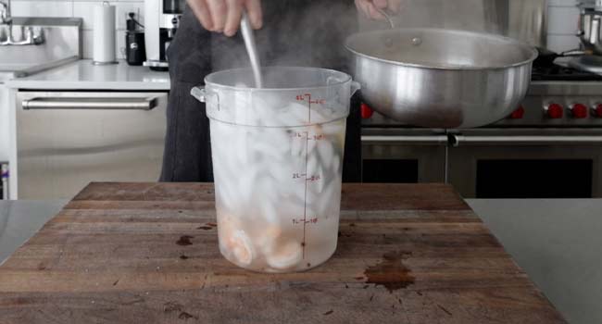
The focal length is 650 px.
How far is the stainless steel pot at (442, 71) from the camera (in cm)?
76.3
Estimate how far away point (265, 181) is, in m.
0.666
